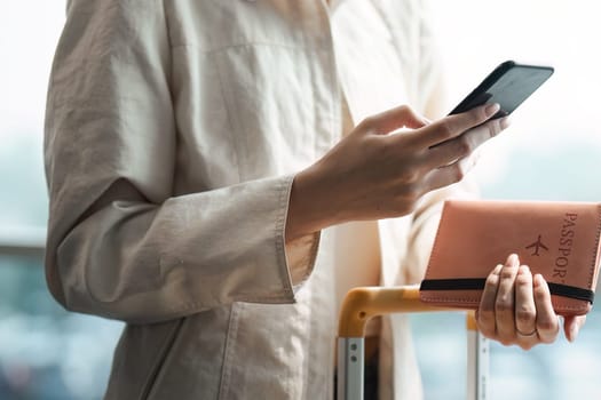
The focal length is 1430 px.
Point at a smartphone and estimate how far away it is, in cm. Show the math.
Location: (506, 87)
Edges: (449, 113), (552, 68)
Span in the image = sqrt((552 - 449)^2 + (113 - 68)^2) = 112 px
Actual span: about 8.5 cm
Distance = focal length * actual span / span in the image = 1430 * 8.5 / 112 = 108.5 cm
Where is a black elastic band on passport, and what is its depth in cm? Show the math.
Location: (481, 285)
Edges: (424, 282), (593, 294)
Span in the image = sqrt((593 - 424)^2 + (294 - 282)^2) = 169 px
Actual span: about 13.8 cm
Distance = focal length * actual span / span in the image = 1430 * 13.8 / 169 = 116.8 cm
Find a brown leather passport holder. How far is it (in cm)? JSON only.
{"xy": [524, 237], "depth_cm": 118.4}
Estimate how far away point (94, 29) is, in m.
1.172
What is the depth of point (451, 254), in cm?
119.1
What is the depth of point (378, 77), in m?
1.357
